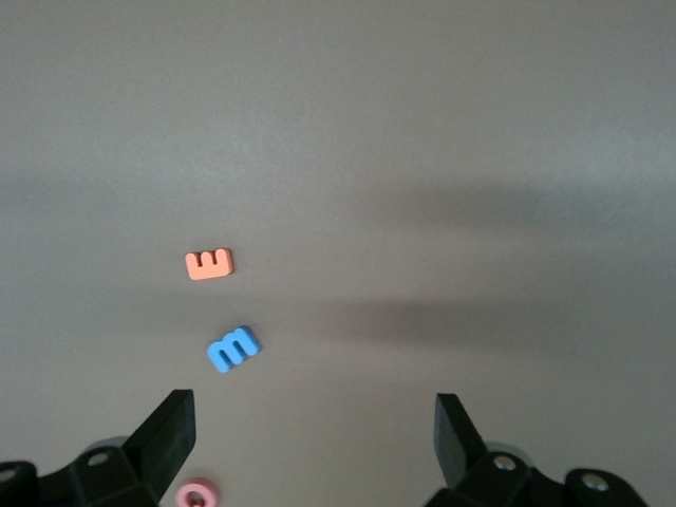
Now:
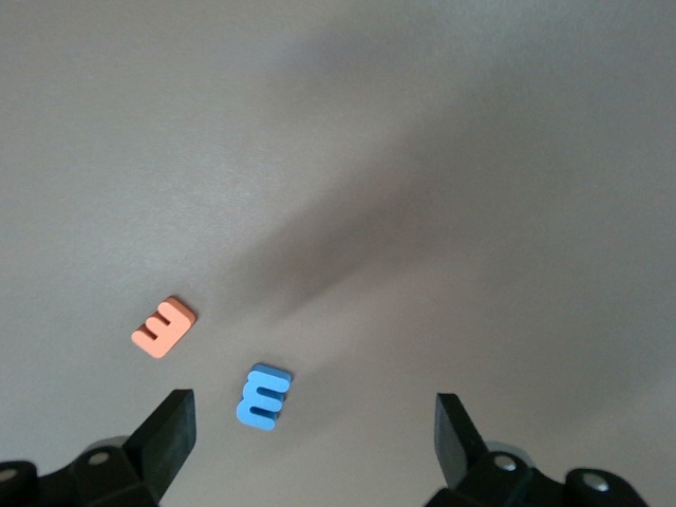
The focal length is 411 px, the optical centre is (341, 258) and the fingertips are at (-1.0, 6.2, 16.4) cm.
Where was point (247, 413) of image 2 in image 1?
[215, 352]
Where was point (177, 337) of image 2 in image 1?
[214, 275]
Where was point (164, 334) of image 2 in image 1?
[207, 267]
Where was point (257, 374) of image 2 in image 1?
[241, 332]
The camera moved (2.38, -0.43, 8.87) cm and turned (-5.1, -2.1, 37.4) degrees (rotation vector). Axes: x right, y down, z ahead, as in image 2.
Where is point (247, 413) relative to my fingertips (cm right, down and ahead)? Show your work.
In image 1: (215, 352)
Lens distortion: small
Corrected for the turn = (215, 352) rotated by (5.1, 2.1, -37.4) degrees = (302, 366)
Parallax in x = 302 - 247 = 55 px
Pixels from centre = 302 - 341 = -39 px
Depth = (focal length · move right - pixels from centre · move ahead) / parallax = (411 · 2.38 - (-39) · 8.87) / 55 = (978.18 - (-345.93)) / 55 = 1324.11 / 55 = 24.1 cm
Right of the camera = (x - centre x) · depth / focal length = (247 - 341) · 24.1 / 411 = -5.5 cm
Down from the camera = (y - centre y) · depth / focal length = (413 - 258) · 24.1 / 411 = 9.1 cm
Offset = (right, down, depth) - fingertips = (-5.5, 9.1, 24.1) - (-1.0, 6.2, 16.4) = (-4.5, 2.9, 7.7) cm
Would closing now pinch that exact spot? no
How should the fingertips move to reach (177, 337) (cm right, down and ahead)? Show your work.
In image 1: (214, 275)
Lens distortion: small
Corrected for the turn = (214, 275) rotated by (5.1, 2.1, -37.4) degrees = (255, 309)
Parallax in x = 255 - 177 = 78 px
Pixels from centre = 255 - 341 = -86 px
Depth = (focal length · move right - pixels from centre · move ahead) / parallax = (411 · 2.38 - (-86) · 8.87) / 78 = (978.18 - (-762.82)) / 78 = 1741 / 78 = 22.3 cm
Right of the camera = (x - centre x) · depth / focal length = (177 - 341) · 22.3 / 411 = -8.9 cm
Down from the camera = (y - centre y) · depth / focal length = (337 - 258) · 22.3 / 411 = 4.3 cm
Offset = (right, down, depth) - fingertips = (-8.9, 4.3, 22.3) - (-1.0, 6.2, 16.4) = (-7.9, -1.9, 5.9) cm
Would closing now pinch that exact spot? no
